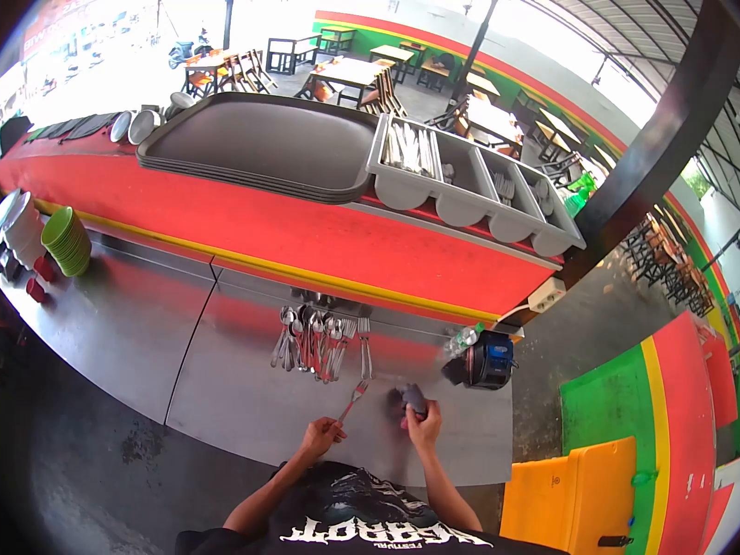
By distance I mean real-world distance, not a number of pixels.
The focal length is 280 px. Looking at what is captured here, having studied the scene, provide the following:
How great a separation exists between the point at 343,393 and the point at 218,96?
3.030ft

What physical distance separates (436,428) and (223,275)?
74.0cm

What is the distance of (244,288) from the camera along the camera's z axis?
82.6cm

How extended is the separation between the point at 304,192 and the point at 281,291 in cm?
45.2

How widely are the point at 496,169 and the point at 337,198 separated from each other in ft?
1.37

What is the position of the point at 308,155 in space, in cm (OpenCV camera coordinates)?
(-12.3, -24.0, 51.4)

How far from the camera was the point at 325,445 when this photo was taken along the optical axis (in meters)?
0.52

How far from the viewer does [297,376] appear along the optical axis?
2.308 feet

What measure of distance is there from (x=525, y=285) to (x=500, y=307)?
117mm

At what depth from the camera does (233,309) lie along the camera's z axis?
79.3 cm

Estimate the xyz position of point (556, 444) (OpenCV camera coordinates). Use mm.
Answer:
(1369, 1249, 1484)

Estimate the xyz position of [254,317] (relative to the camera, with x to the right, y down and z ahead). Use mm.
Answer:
(-348, 120, 794)

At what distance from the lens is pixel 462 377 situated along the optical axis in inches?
31.69

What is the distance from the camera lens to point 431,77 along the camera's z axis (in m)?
5.79

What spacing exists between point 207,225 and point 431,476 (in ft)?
2.69

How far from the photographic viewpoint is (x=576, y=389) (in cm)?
155.1

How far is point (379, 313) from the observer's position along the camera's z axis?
2.791 ft

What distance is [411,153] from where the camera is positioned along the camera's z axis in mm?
508
